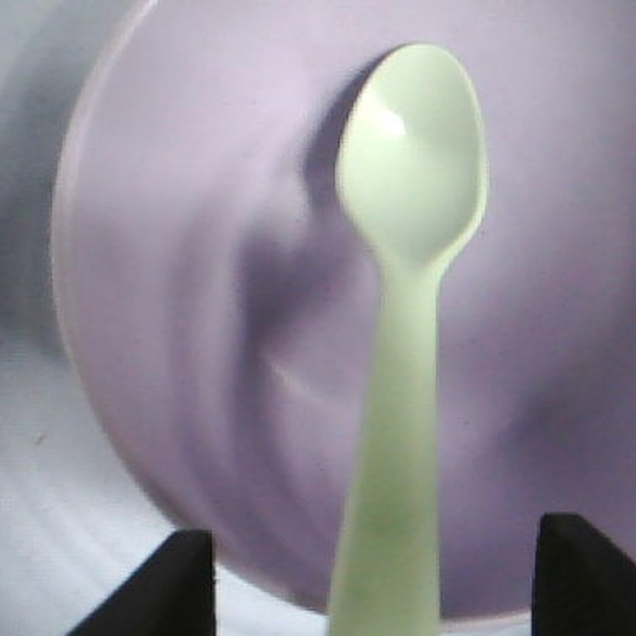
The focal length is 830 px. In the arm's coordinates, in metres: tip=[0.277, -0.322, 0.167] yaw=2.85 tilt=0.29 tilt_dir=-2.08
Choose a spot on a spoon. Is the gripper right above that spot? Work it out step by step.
Spoon: pixel (411, 177)
Spot straight below the gripper: (374, 575)
Error right in the image ≈ 0.011 m
Error up in the image ≈ 0.063 m
Image right, in the arm's axes = (cos(yaw), sin(yaw)) = (cos(2.85), sin(2.85)) = (-0.958, 0.287)
Image up, in the arm's axes = (-sin(yaw), cos(yaw)) = (-0.287, -0.958)
Move = error right × image right + error up × image up = 0.011 × (-0.958, 0.287) + 0.063 × (-0.287, -0.958) = (-0.029, -0.057) m
Goal = tip + move = (0.277, -0.322) + (-0.029, -0.057) = (0.248, -0.379) m
Distance to move = √((-0.029)² + (-0.057)²) = 0.064 m
Lined up (within 0.02 m)? 0.064 ≥ 0.02, so no
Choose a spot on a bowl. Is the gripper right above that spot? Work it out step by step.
Bowl: pixel (628, 303)
Spot straight below the gripper: (374, 575)
Error right in the image ≈ 0.058 m
Error up in the image ≈ 0.038 m
Image right, in the arm's axes = (cos(yaw), sin(yaw)) = (cos(2.85), sin(2.85)) = (-0.958, 0.287)
Image up, in the arm's axes = (-sin(yaw), cos(yaw)) = (-0.287, -0.958)
Move = error right × image right + error up × image up = 0.058 × (-0.958, 0.287) + 0.038 × (-0.287, -0.958) = (-0.066, -0.020) m
Goal = tip + move = (0.277, -0.322) + (-0.066, -0.020) = (0.211, -0.342) m
Distance to move = √((-0.066)² + (-0.020)²) = 0.069 m
Lined up (within 0.02 m)? 0.069 ≥ 0.02, so no
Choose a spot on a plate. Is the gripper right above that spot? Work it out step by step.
Plate: pixel (14, 500)
Spot straight below the gripper: (374, 575)
Error right in the image ≈ -0.071 m
Error up in the image ≈ -0.005 m, after correcting for the viewing angle (in raw pixels, the point is above the landing spot)
Image right, in the arm's axes = (cos(yaw), sin(yaw)) = (cos(2.85), sin(2.85)) = (-0.958, 0.287)
Image up, in the arm's axes = (-sin(yaw), cos(yaw)) = (-0.287, -0.958)
Move = error right × image right + error up × image up = -0.071 × (-0.958, 0.287) + (-0.005) × (-0.287, -0.958) = (0.069, -0.016) m
Goal = tip + move = (0.277, -0.322) + (0.069, -0.016) = (0.346, -0.338) m
Distance to move = √(0.069² + (-0.016)²) = 0.071 m
Lined up (within 0.02 m)? 0.071 ≥ 0.02, so no
